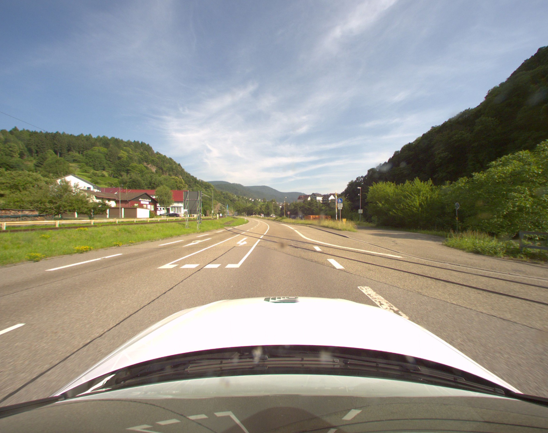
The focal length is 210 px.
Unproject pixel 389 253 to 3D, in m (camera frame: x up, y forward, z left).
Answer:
(-1.47, 8.36, -4.66)

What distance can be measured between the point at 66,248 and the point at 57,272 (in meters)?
4.77

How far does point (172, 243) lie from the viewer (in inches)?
476

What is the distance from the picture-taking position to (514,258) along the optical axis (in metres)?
7.00

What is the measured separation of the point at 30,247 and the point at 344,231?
802 inches

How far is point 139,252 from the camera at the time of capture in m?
9.72

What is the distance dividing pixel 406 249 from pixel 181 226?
2354cm

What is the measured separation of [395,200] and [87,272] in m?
32.1

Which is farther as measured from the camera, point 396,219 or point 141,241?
point 396,219

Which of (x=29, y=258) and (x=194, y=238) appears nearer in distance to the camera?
(x=29, y=258)

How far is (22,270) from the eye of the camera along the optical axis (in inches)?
249

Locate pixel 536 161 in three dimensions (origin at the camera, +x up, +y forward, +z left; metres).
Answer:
(3.34, 12.56, -16.14)

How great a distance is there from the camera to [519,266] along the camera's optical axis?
19.2 ft

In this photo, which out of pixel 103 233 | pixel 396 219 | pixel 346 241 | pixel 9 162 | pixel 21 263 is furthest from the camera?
pixel 9 162

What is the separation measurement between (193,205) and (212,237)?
10709 mm

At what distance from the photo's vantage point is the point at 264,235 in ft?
57.6

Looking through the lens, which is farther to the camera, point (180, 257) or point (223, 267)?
point (180, 257)

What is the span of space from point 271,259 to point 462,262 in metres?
6.05

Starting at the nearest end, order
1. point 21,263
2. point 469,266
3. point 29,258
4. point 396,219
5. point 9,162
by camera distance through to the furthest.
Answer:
point 469,266
point 21,263
point 29,258
point 396,219
point 9,162

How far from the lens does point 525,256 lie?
280 inches

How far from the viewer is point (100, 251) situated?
10.1 m

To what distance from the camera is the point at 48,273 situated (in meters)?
6.00

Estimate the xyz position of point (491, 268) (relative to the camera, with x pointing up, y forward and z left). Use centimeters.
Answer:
(-147, 581, -617)
